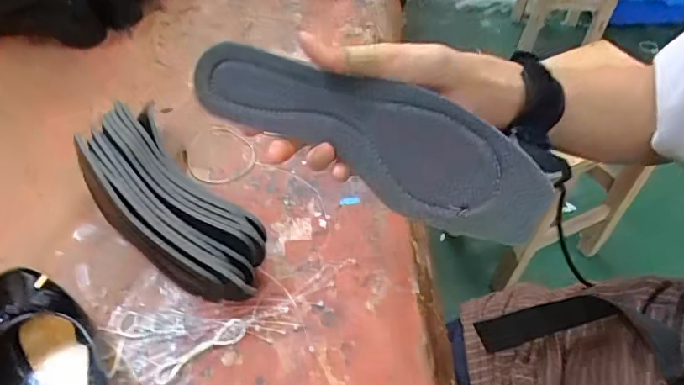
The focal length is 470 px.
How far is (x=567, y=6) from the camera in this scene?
168.2cm

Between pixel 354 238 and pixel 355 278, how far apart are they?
0.044 metres

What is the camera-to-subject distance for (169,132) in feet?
1.864

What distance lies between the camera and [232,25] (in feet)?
2.397

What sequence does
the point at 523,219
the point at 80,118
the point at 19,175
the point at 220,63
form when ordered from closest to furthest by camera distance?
the point at 523,219, the point at 220,63, the point at 19,175, the point at 80,118

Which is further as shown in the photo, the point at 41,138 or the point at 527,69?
the point at 41,138

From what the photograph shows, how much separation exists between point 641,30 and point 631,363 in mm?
1817

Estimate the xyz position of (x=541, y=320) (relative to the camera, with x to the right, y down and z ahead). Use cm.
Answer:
(18.0, 11.6, 43.0)

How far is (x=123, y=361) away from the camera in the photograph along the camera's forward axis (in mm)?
394

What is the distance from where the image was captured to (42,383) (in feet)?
1.229

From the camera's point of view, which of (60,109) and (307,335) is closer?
(307,335)

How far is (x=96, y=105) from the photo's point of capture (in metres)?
0.587

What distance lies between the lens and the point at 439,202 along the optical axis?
29.3 centimetres

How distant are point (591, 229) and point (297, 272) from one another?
2.982 ft

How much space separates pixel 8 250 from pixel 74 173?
103 mm

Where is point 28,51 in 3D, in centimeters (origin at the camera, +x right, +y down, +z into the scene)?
(-47.5, -21.3, 69.8)

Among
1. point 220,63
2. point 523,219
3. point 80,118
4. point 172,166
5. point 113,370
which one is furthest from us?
point 80,118

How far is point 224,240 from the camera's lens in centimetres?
40.2

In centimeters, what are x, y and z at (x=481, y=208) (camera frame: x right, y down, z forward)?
(8.4, 1.0, 28.3)

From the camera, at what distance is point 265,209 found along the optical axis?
0.489 m

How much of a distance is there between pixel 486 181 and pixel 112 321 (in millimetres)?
342

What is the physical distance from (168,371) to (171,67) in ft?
1.422

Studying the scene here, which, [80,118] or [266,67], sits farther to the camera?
[80,118]
